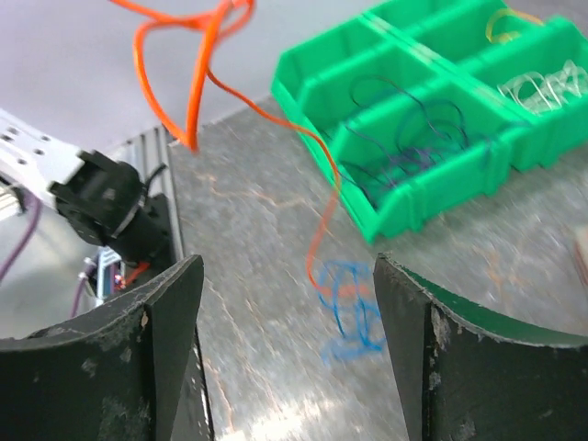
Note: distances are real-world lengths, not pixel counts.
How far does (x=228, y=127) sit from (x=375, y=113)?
12.13 inches

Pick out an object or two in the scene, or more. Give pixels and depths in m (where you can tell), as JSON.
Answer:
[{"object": "blue cable", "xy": [350, 312]}, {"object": "table", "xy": [253, 215], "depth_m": 0.478}]

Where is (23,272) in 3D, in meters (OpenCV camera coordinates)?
(-0.419, 0.080, 0.553)

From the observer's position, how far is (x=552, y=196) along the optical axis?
364 millimetres

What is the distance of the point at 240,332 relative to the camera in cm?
38.0

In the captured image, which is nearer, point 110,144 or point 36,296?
point 36,296

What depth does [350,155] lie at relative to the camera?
42.3cm

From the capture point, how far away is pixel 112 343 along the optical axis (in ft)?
0.24

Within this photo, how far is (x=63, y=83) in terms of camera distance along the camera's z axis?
0.60 m

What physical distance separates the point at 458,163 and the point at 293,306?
0.21 metres

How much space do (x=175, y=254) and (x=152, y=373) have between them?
0.40 meters

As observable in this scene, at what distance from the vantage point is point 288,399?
32.4cm

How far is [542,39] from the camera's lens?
0.40m

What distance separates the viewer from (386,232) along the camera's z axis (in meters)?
0.38

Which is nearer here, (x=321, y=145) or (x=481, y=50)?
(x=321, y=145)

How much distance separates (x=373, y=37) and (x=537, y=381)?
0.57 meters

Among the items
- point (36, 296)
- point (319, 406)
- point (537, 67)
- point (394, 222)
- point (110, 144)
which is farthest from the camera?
point (110, 144)

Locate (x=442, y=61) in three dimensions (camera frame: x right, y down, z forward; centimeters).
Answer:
(17.9, -19.1, 42.4)
